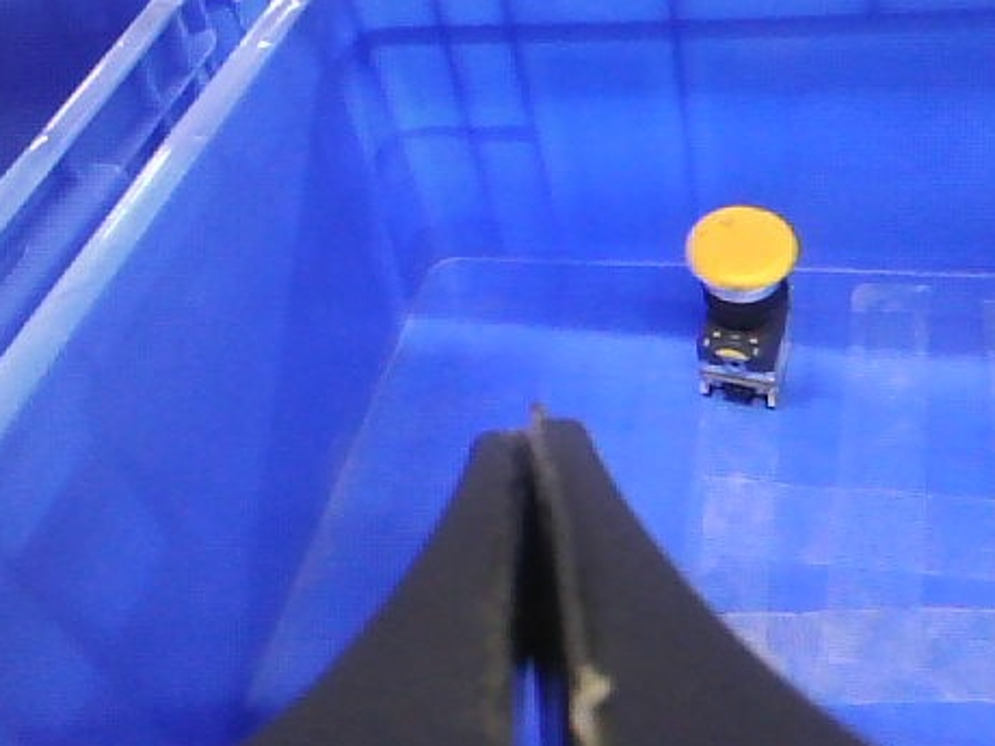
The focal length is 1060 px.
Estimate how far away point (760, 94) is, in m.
0.389
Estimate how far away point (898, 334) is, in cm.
41.0
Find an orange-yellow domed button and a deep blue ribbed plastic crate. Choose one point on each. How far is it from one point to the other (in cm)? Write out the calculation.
Orange-yellow domed button: pixel (740, 249), depth ≈ 36.0 cm
Deep blue ribbed plastic crate: pixel (403, 234), depth ≈ 45.7 cm
Difference across the image ≈ 12.6 cm
Depth difference = 45.7 − 36.0 = 9.7 cm
Straight-line distance = √(difference across the image² + depth difference²) = √(12.6² + 9.7²) = 15.9 cm
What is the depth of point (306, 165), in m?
0.381
